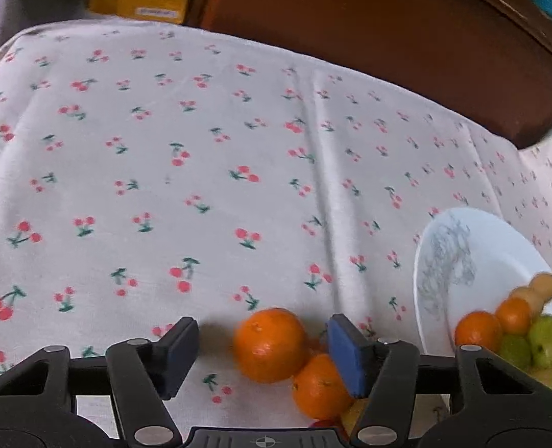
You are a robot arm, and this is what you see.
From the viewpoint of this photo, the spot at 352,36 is 31.3 cm away.
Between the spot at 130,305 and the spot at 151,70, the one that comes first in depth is the spot at 130,305.
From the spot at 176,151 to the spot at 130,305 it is 9.9 cm.
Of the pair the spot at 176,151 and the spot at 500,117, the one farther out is the spot at 500,117.
